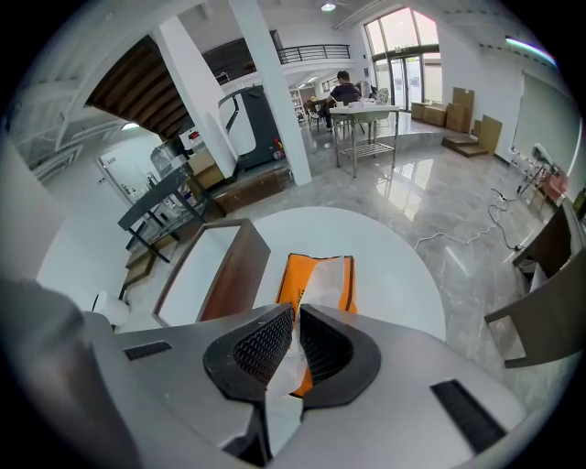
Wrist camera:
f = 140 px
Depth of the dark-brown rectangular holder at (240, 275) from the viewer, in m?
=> Roughly 0.195 metres.
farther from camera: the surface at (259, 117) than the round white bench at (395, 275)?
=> Yes.
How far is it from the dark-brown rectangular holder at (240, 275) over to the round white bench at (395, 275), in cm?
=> Roughly 24.0 centimetres.
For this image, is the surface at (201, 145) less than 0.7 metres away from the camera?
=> No.
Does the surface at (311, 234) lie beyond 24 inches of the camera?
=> No.
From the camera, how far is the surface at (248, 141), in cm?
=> Roughly 156.2 centimetres.
